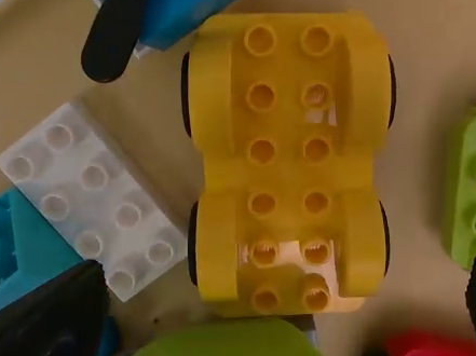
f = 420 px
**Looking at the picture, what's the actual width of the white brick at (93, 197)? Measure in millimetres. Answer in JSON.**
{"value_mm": 32}

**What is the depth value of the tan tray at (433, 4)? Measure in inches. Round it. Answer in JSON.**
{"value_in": 6}

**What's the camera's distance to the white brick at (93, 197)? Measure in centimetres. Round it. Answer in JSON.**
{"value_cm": 14}

